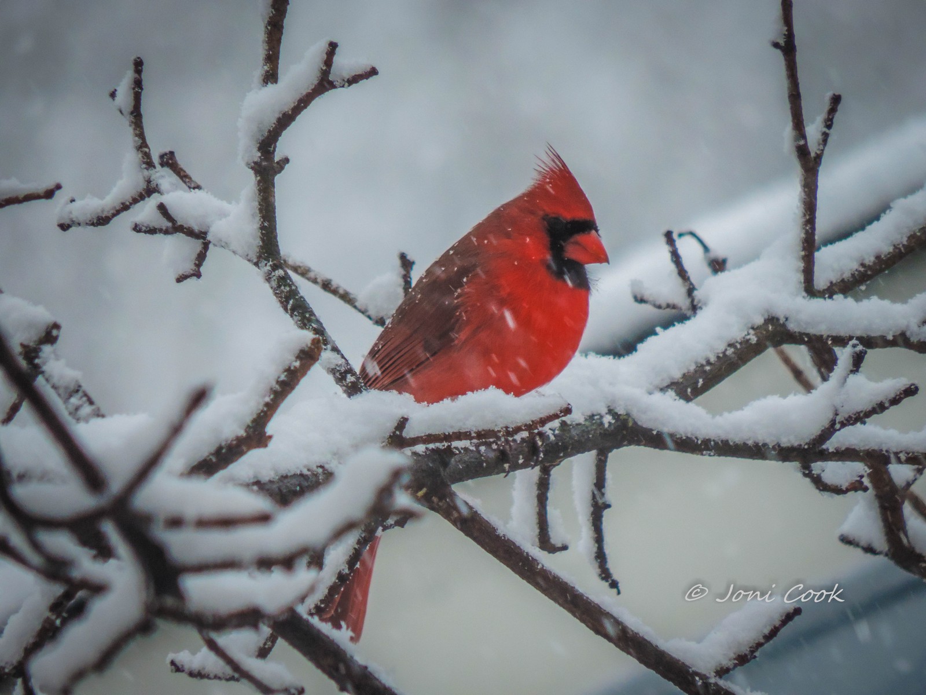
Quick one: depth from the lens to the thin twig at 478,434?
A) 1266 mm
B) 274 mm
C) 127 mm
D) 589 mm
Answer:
B
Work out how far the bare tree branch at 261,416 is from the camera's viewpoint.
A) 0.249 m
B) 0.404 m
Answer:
A
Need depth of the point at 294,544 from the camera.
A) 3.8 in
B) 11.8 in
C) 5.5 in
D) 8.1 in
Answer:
D
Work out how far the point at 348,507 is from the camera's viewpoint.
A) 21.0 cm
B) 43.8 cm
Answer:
A
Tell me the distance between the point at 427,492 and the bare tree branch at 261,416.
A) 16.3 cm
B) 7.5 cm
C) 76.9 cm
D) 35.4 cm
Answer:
A
